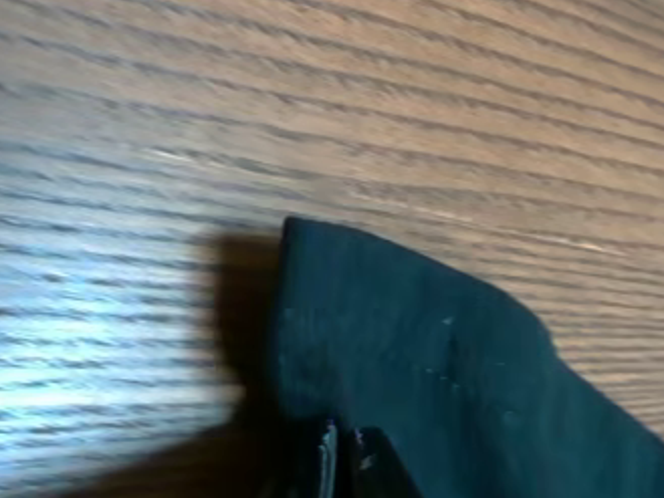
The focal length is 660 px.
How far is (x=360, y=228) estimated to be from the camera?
12.1 centimetres

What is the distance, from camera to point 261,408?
105 mm

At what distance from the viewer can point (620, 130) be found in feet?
0.594

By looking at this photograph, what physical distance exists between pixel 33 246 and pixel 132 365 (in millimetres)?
21

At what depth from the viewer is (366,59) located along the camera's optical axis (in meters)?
0.127

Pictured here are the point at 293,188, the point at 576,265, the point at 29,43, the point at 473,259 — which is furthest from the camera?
the point at 576,265

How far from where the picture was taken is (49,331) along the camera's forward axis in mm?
88

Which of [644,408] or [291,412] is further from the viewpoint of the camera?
[644,408]

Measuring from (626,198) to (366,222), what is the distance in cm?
9.4

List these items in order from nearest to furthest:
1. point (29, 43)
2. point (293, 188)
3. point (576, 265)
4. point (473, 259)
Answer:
point (29, 43) → point (293, 188) → point (473, 259) → point (576, 265)

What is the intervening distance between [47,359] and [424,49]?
95 mm

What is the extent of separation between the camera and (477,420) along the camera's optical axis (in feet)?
0.413

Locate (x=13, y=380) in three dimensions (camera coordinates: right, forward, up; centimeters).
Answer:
(-4.1, 8.5, -1.7)

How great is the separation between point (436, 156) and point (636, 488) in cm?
9.6

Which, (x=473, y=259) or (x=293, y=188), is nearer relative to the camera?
(x=293, y=188)

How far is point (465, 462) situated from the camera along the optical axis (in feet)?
0.412

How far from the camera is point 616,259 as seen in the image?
172 millimetres

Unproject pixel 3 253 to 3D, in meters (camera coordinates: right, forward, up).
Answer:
(-0.043, 0.086, 0.000)

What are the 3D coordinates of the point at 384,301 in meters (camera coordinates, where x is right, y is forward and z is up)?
(0.009, 0.116, -0.009)

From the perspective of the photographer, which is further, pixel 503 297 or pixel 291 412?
pixel 503 297

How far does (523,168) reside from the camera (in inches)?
6.02

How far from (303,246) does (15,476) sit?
0.051 meters
